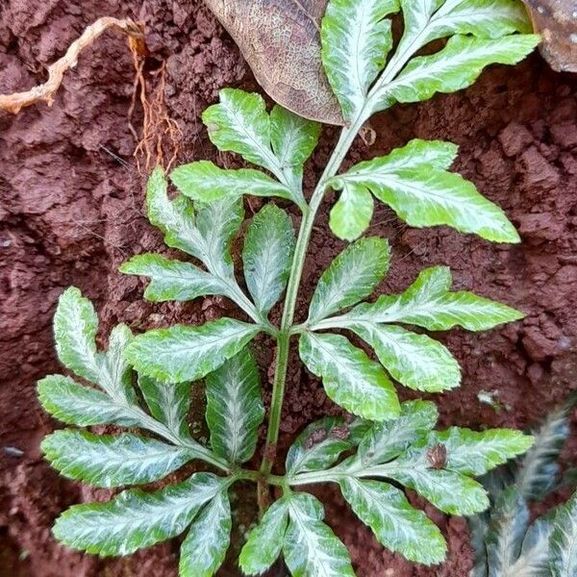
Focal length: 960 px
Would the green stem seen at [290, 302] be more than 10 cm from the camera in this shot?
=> yep
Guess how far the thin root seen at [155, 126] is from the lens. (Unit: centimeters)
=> 21.7 cm
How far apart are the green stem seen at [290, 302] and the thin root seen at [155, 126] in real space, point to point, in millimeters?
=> 51 mm
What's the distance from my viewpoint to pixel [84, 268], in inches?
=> 8.9 in
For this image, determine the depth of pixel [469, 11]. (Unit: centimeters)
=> 19.3 cm
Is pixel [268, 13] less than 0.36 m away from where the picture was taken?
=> yep
